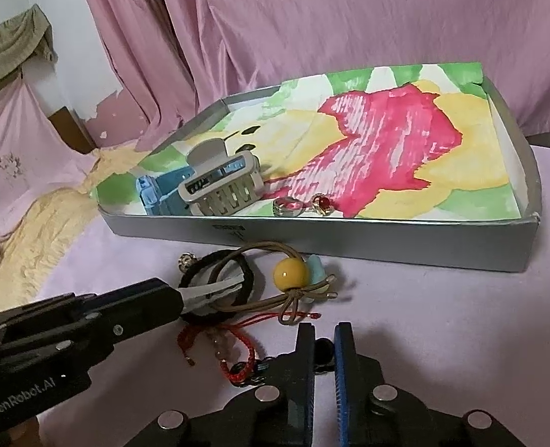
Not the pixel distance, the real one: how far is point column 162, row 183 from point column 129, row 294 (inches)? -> Looks like 6 inches.
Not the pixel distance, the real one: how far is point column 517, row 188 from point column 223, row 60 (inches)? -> Looks like 39 inches.
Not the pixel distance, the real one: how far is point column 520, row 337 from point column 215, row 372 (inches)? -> Looks like 6 inches.
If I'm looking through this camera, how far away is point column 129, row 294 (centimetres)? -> About 14 centimetres from the camera.
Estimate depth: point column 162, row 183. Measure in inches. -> 11 inches from the camera.
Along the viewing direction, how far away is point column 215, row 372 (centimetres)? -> About 14 centimetres.
